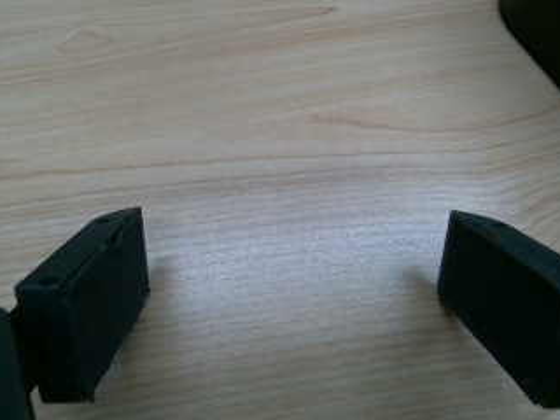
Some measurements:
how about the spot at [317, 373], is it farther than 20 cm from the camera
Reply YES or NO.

NO.

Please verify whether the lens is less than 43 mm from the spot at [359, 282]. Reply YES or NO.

NO.

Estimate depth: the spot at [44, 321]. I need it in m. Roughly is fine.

The distance between the lens and the spot at [44, 321] is 0.06 m.

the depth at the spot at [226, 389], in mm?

From where the picture was taken, the spot at [226, 389] is about 88 mm away.

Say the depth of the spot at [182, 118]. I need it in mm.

The distance between the lens and the spot at [182, 118] is 126 mm.

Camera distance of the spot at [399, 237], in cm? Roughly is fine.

Relative to the camera, the spot at [399, 237] sits at a depth of 11 cm.

